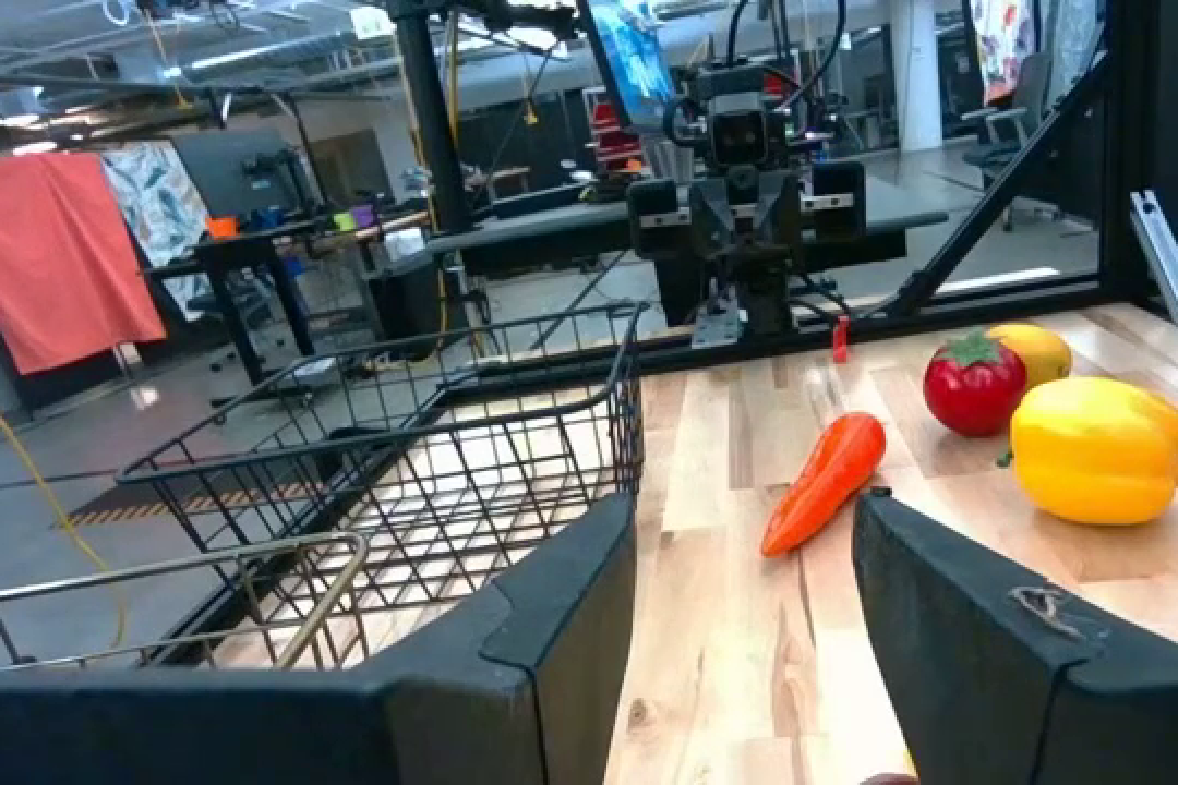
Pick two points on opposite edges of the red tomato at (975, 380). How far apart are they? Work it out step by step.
Physical span ≈ 6.8 cm
Edge pixels: (949, 428), (997, 342)
Span in the image = √((997 − 949)² + (428 − 342)²) = 98 px
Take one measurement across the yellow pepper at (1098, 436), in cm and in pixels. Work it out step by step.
Physical span ≈ 7.8 cm
Edge pixels: (1098, 378), (1098, 524)
Span in the image = 524 − 378 = 146 px
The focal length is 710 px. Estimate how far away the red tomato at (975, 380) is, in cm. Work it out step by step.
Distance from the camera = focal length × physical span ÷ span in the image = 710 × 6.8 ÷ 98 = 49.3 cm
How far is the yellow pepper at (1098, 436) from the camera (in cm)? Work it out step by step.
Distance from the camera = focal length × physical span ÷ span in the image = 710 × 7.8 ÷ 146 = 37.9 cm
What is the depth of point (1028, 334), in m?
0.526
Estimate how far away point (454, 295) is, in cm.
119.9
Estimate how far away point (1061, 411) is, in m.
0.374
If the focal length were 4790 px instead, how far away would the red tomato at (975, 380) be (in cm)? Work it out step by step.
Distance from the camera = focal length × physical span ÷ span in the image = 4790 × 6.8 ÷ 98 = 332.4 cm
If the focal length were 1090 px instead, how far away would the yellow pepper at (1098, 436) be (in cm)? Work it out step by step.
Distance from the camera = focal length × physical span ÷ span in the image = 1090 × 7.8 ÷ 146 = 58.2 cm
